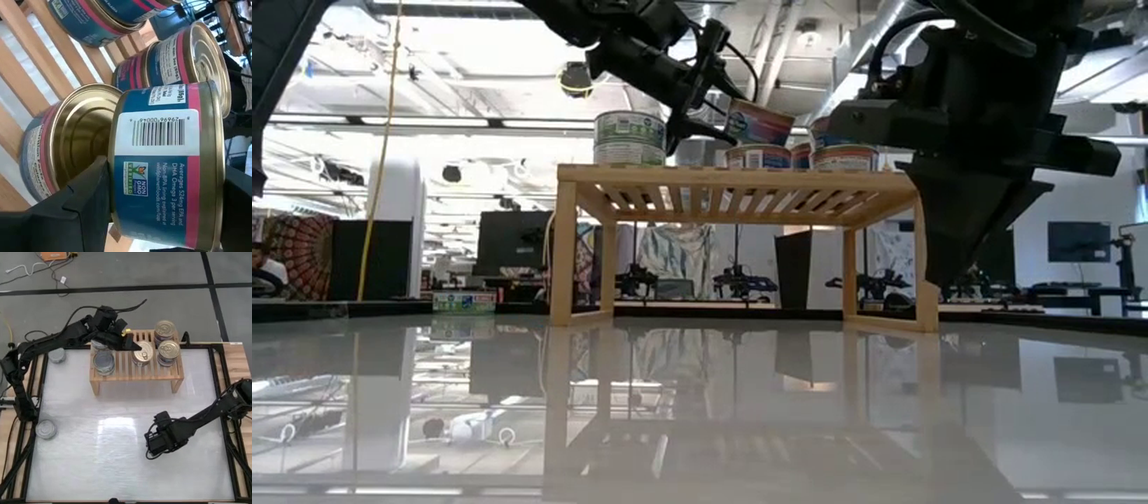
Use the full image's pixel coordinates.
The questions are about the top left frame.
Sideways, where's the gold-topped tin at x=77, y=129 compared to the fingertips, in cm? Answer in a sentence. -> Relative to the jaws, the side-to-side position of the gold-topped tin at x=77, y=129 is 4.3 cm left.
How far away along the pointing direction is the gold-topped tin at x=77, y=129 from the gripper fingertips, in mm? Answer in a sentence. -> The fingertips would draw even with the gold-topped tin at x=77, y=129 after a forward move of 24 mm.
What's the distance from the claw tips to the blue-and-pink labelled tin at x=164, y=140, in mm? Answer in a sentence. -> From the fingertips, the distance to the blue-and-pink labelled tin at x=164, y=140 comes to 28 mm.
